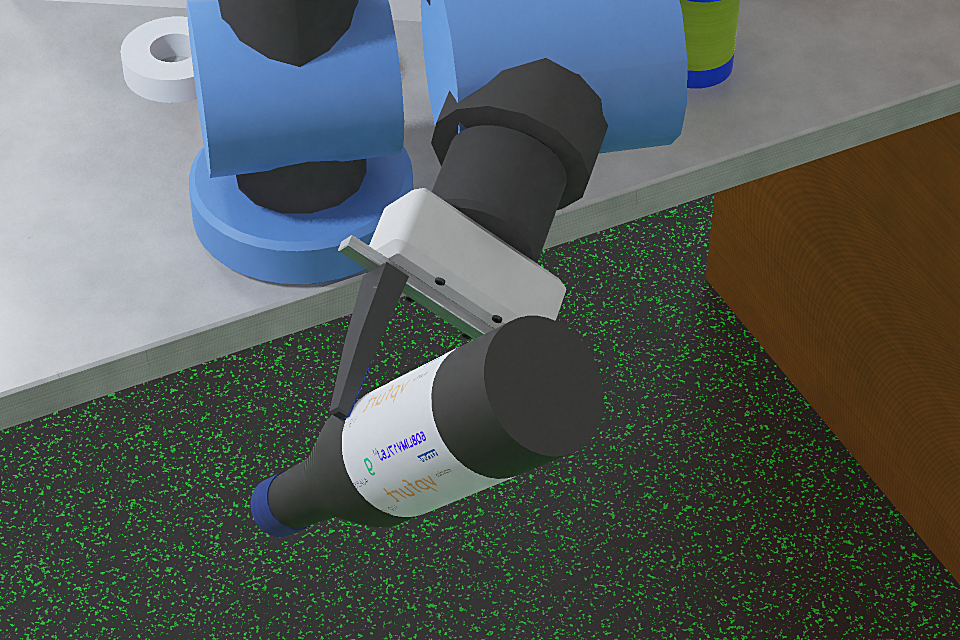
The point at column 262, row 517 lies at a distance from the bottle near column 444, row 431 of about 0.6 ft.
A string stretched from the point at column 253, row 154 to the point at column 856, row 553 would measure 4.2 ft.
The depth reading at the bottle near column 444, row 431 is 2.9 ft.
